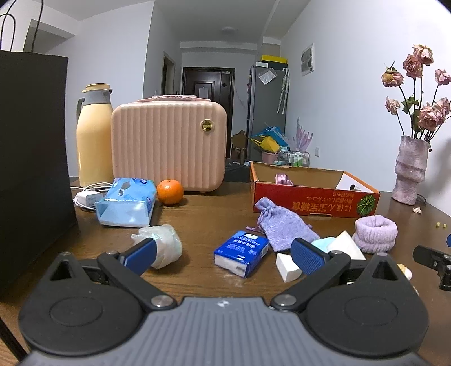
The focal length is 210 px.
If the robot must leave behind whichever item appears nearer the top of the photo, which of the blue plastic tissue pack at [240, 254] or the orange fruit at [169, 189] does it take?
Answer: The blue plastic tissue pack.
Suppose the orange fruit at [169, 189] were placed in the blue plastic tissue pack's spot. Would it appear larger in the camera image than it does now?
Answer: Yes.
Wiping the photo from its left edge toward its right edge, which gets reached sooner, the lavender drawstring fabric pouch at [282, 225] or the orange fruit at [169, 189]?
Answer: The orange fruit.
Suppose the frame were flipped horizontally; would the lavender drawstring fabric pouch then be leftward of the orange fruit at [169, 189]?
Answer: Yes.
With depth measured from the camera, does `depth(the blue plastic tissue pack) < depth(the orange fruit at [169, 189])` hold?
Answer: Yes.
A scan reads the image's pixels row by row starting from the top. Which does it reach first, the orange fruit at [169, 189] or the blue plastic tissue pack?
Answer: The orange fruit.
